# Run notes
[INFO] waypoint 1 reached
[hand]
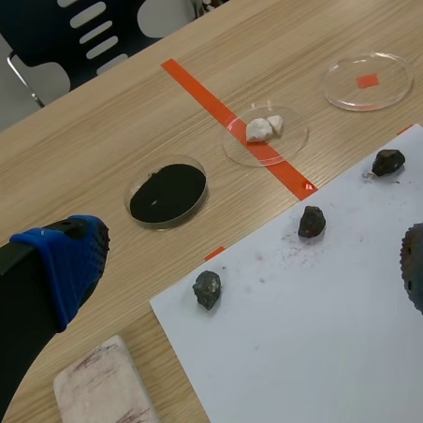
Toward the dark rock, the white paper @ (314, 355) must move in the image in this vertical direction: up.
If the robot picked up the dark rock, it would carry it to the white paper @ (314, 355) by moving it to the right in the frame.
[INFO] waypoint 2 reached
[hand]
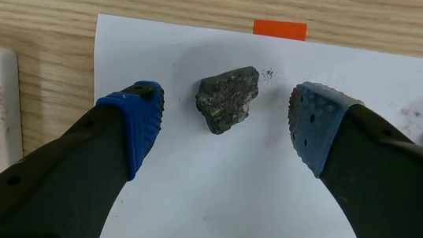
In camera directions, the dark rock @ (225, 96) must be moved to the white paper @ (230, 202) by 0.6 cm right, 5.1 cm down and 3.1 cm forward.
